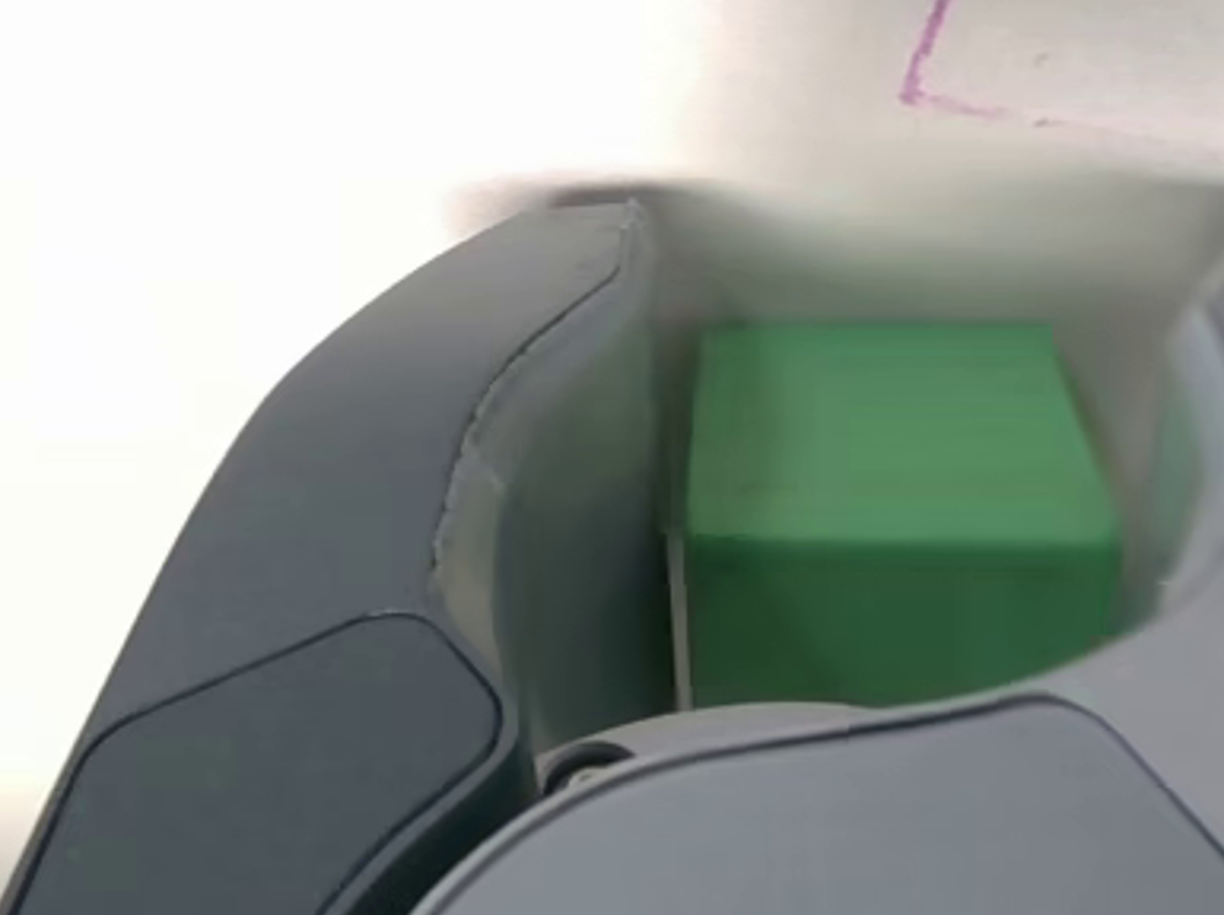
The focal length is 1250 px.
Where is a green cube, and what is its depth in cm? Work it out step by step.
Position in the image: (904, 522)
Endpoints: (688, 514), (1114, 514)
Span in the image = 1114 - 688 = 426 px
Real span ≈ 3.9 cm
Depth = focal length · real span / span in the image = 1250 · 3.9 / 426 = 11.4 cm
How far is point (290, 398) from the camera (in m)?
0.096
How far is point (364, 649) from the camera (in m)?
0.074
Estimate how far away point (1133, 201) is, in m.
0.135
